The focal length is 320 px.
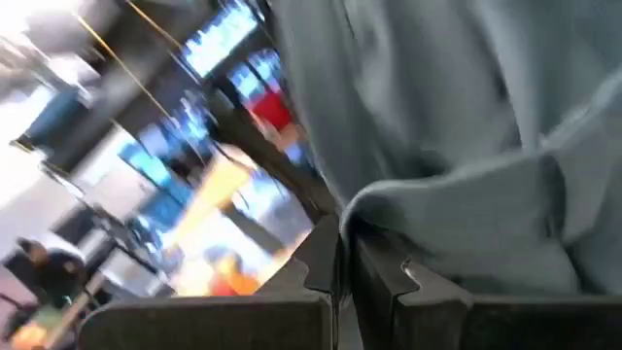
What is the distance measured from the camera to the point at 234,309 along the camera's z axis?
1.39 inches

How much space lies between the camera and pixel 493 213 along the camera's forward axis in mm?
98

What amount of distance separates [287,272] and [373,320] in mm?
24

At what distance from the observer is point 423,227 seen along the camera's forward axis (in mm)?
99

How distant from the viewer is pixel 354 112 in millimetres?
127

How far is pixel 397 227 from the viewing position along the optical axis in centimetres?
10.0

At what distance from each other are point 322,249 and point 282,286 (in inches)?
0.76

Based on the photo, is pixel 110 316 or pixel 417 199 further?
pixel 417 199

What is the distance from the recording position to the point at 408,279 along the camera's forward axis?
64mm

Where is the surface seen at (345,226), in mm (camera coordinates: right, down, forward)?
(10, 14, 95)

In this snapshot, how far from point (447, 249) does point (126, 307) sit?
95 millimetres

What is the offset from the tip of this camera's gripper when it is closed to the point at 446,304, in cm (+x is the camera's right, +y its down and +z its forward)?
(0.7, -0.3, -6.9)

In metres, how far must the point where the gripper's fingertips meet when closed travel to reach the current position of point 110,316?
0.081

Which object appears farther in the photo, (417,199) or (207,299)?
(417,199)

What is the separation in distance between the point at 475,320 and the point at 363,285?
0.152 ft

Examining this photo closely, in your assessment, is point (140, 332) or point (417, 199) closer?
point (140, 332)

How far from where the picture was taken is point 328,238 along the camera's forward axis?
86 mm

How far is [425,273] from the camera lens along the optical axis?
66 millimetres

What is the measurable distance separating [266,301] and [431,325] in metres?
0.024

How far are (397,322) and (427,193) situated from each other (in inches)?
1.82

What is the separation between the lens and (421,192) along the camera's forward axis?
9.4 centimetres

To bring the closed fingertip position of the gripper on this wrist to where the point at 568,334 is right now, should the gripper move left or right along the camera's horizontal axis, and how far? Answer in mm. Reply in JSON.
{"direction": "right", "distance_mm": 19}

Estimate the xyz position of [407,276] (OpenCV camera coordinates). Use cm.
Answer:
(1.9, 2.0, 6.5)

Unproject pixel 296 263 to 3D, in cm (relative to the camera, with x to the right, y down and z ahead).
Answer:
(-0.4, 2.0, 7.2)
